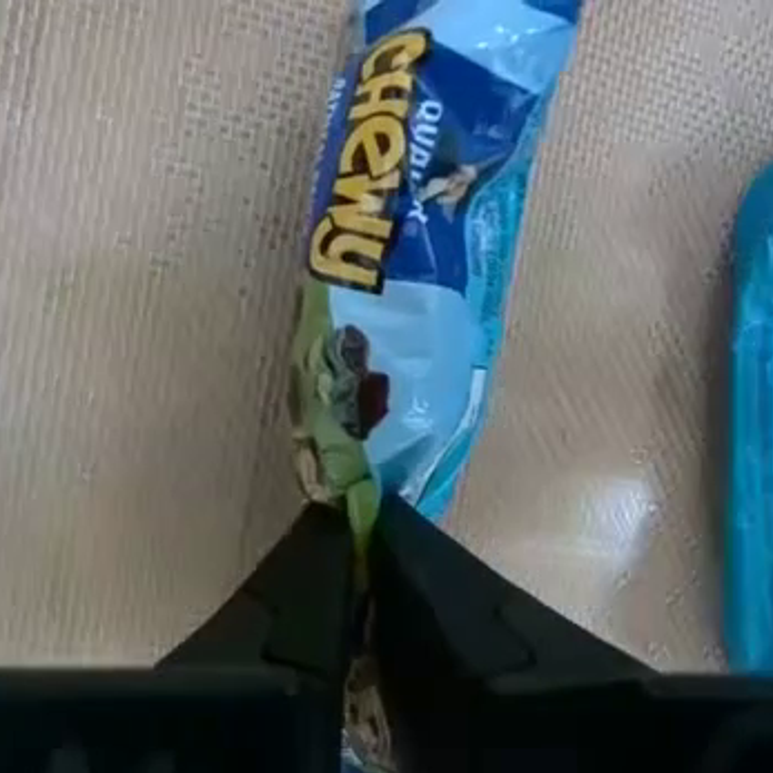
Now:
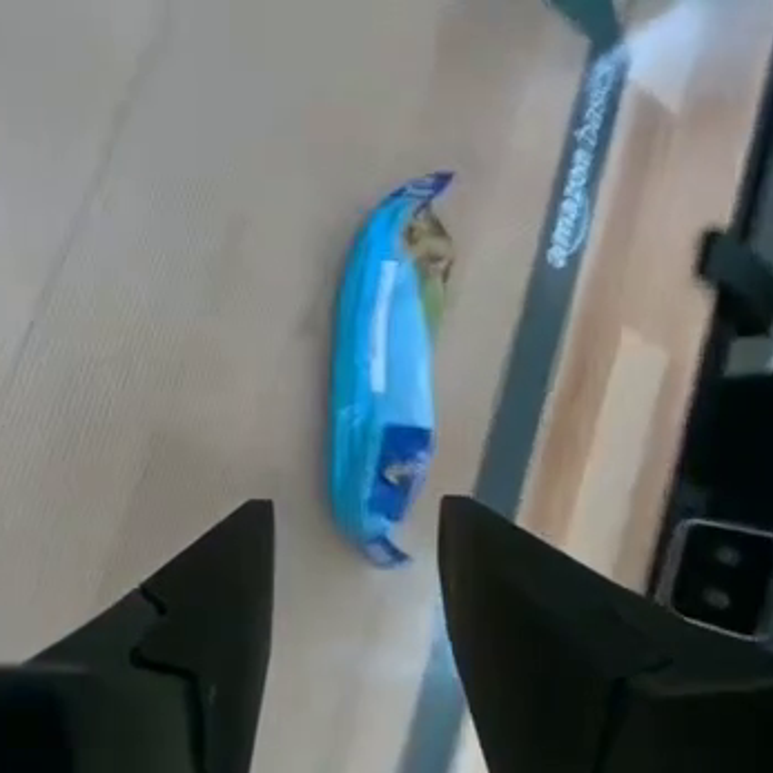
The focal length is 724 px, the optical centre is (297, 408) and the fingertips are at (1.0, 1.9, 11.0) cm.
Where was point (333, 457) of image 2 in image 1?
[741, 617]
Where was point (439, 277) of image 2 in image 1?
out of view
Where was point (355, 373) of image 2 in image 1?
[770, 464]
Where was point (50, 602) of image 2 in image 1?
out of view
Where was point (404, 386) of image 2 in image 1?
out of view
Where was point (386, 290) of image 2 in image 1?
out of view
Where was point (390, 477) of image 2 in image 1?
out of view
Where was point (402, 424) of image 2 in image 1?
out of view
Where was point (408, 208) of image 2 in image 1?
out of view
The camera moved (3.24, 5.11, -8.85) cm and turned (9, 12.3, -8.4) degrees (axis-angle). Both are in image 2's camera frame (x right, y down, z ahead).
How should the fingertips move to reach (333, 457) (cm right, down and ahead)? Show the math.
Same point in image 1: (741, 617)
Lens distortion: small
With the camera's turn undone = (741, 617) rotated by (-9, -12.3, 8.4) degrees = (529, 771)
Parallax in y = 771 - 457 = 314 px
Pixels from centre = 771 - 408 = 363 px
Depth = (focal length * move down - pixels from centre * move ahead) / parallax = (724 * 5.11 - 363 * (-8.85)) / 314 = (3699.64 - (-3212.55)) / 314 = 6912.19 / 314 = 22.0 cm
Right of the camera = (x - centre x) * depth / focal length = (333 - 297) * 22.0 / 724 = 1.1 cm
Down from the camera = (y - centre y) * depth / focal length = (457 - 408) * 22.0 / 724 = 1.5 cm
From the fingertips = (right, down, depth) - fingertips = (1.1, 1.5, 22.0) - (1.0, 1.9, 11.0) = (0.1, -0.4, 11.0) cm
Would closing now pinch that exact spot? no
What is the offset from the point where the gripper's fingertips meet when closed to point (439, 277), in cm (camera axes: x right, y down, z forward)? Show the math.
Same point in image 1: out of view, so can't triangulate
Depth: about 22.6 cm
Right of the camera = (x - centre x) * depth / focal length = (439 - 297) * 22.6 / 724 = 4.4 cm
Down from the camera = (y - centre y) * depth / focal length = (277 - 408) * 22.6 / 724 = -4.1 cm
From the fingertips = (right, down, depth) - fingertips = (4.4, -4.1, 22.6) - (1.0, 1.9, 11.0) = (3.4, -6.0, 11.6) cm
Would closing now pinch that exact spot? no
